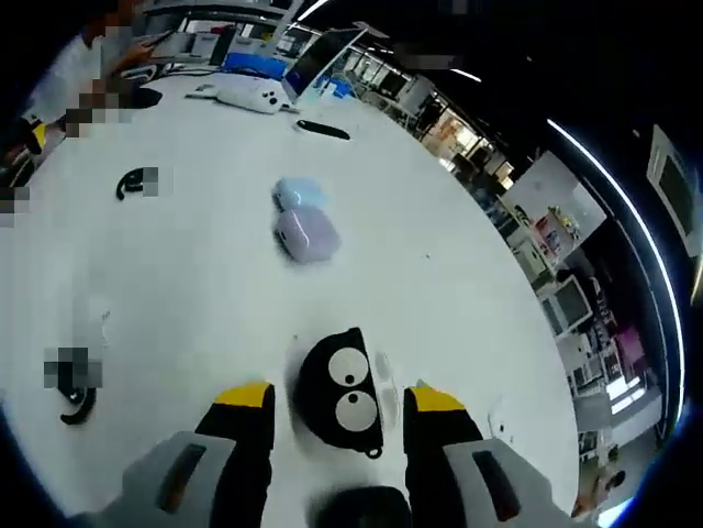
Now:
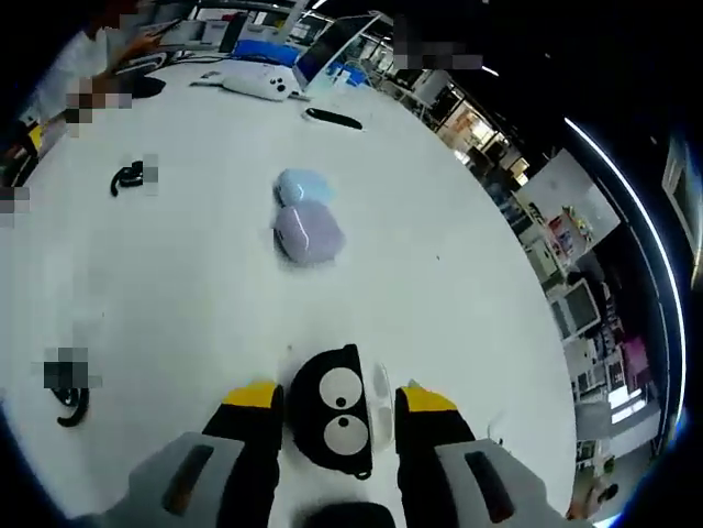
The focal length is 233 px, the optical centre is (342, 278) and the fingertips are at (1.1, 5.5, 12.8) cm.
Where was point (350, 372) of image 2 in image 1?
[356, 352]
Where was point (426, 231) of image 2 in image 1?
[416, 234]
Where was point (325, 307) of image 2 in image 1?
[326, 301]
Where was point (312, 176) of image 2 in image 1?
[307, 183]
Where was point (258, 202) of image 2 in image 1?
[257, 208]
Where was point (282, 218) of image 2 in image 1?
[283, 220]
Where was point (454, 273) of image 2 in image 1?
[445, 272]
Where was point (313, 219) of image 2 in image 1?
[311, 222]
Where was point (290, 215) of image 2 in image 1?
[290, 217]
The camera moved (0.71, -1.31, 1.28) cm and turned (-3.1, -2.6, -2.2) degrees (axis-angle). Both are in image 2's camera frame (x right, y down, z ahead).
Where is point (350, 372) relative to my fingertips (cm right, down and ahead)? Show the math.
Same point in image 1: (356, 352)
Lens distortion: too large to triangulate
Depth ≈ 10.9 cm
Right of the camera ≈ 0.4 cm
Down from the camera ≈ 4.7 cm
From the fingertips = (right, down, depth) - fingertips = (0.4, 4.7, 10.9) - (1.1, 5.5, 12.8) = (-0.7, -0.8, -1.9) cm
Is that point where the fingertips would close? yes
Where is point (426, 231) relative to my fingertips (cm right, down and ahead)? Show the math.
Same point in image 1: (416, 234)
Lens distortion: small
With the camera's turn undone = (416, 234) rotated by (3.1, 2.6, 2.2) degrees = (431, 223)
Disparity in y = 223 - 231 = -8 px, too small to triangulate
Depth ≈ 29.1 cm
Right of the camera ≈ 11.2 cm
Down from the camera ≈ -6.3 cm
From the fingertips = (right, down, depth) - fingertips = (11.2, -6.3, 29.1) - (1.1, 5.5, 12.8) = (10.1, -11.8, 16.3) cm
Is that point where the fingertips would close? no
